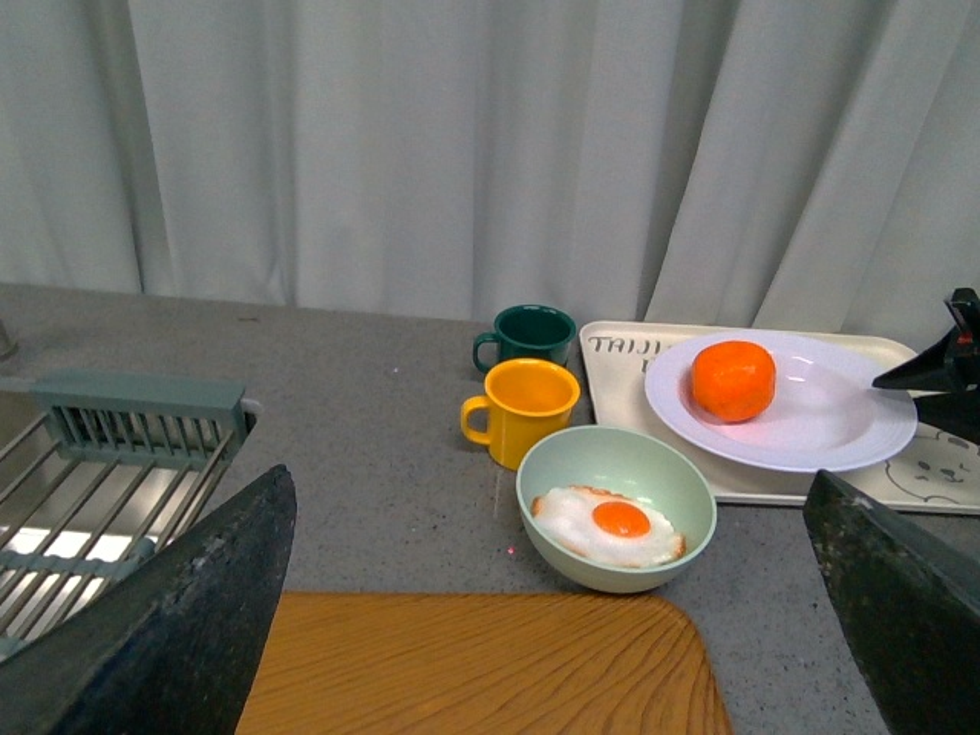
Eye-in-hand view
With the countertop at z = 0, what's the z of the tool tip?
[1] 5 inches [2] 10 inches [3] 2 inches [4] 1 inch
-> 2
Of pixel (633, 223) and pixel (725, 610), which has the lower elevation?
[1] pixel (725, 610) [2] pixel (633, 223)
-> 1
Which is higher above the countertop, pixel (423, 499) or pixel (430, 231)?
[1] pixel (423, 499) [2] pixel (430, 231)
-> 2
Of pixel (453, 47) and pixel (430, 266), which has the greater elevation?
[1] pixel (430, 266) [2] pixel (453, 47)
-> 2
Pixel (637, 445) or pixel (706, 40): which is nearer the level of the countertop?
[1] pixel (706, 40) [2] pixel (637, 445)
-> 2
